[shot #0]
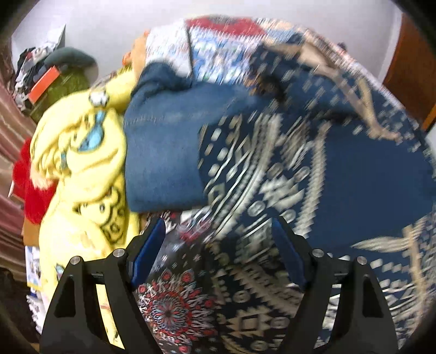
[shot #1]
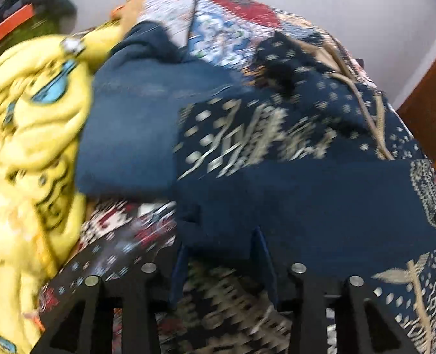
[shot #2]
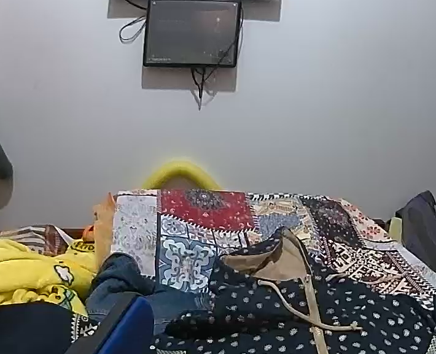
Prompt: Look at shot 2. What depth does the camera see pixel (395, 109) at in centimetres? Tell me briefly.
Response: 167.1 cm.

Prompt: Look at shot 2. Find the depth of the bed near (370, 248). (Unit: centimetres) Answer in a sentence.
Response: It's roughly 86.5 cm from the lens.

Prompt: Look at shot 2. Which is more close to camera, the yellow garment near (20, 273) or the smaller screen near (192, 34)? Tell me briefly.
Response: the yellow garment

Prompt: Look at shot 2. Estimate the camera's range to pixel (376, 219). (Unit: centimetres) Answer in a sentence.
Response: It's 182.0 cm away.

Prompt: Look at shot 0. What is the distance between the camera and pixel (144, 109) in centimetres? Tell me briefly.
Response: Roughly 24.3 cm.

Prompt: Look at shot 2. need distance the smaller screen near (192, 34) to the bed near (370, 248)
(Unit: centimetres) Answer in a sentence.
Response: That's roughly 110.4 cm.

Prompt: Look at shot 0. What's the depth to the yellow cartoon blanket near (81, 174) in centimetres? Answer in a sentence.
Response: It's roughly 17.1 cm from the lens.

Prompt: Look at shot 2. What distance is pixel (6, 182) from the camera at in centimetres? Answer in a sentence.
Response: Its depth is about 165.1 cm.

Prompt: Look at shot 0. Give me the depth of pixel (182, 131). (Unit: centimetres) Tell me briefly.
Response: Looks like 23.3 cm.

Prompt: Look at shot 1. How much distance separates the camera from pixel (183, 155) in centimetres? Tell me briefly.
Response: Maybe 16.9 cm.

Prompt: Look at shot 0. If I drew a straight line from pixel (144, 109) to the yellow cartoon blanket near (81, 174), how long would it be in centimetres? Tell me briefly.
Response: Looks like 14.6 cm.

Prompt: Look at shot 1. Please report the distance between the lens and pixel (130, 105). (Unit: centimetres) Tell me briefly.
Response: Estimated at 19.6 cm.

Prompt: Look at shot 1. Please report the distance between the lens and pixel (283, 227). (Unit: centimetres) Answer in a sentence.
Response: Pixel (283, 227) sits about 13.2 cm away.

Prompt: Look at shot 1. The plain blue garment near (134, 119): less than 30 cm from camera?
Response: Yes.

